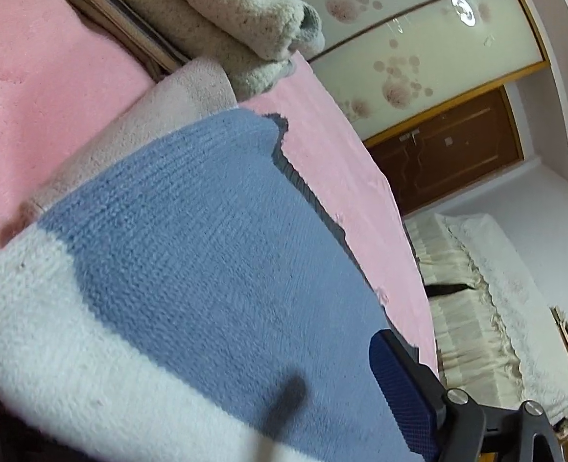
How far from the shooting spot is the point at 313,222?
21.8cm

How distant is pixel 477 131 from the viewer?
96.84 inches

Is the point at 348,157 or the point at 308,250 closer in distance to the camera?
the point at 308,250

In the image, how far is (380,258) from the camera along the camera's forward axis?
499mm

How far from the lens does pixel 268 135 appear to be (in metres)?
0.190

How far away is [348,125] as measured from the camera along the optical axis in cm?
129.0

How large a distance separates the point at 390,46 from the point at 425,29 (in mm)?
306

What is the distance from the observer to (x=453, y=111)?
241.4cm

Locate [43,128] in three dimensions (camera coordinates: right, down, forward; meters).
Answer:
(-0.096, -0.044, 0.088)

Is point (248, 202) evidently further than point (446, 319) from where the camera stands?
No

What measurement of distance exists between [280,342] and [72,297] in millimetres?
90

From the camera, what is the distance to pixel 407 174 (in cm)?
286.2

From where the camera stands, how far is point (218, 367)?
94 mm

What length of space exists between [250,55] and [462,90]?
7.486 ft

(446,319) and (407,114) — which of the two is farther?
(407,114)

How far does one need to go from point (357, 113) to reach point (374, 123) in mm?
142

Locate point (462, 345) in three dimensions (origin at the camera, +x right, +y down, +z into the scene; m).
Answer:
(0.830, 0.499, 1.131)

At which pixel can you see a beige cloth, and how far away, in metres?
[168,111], 0.134 metres
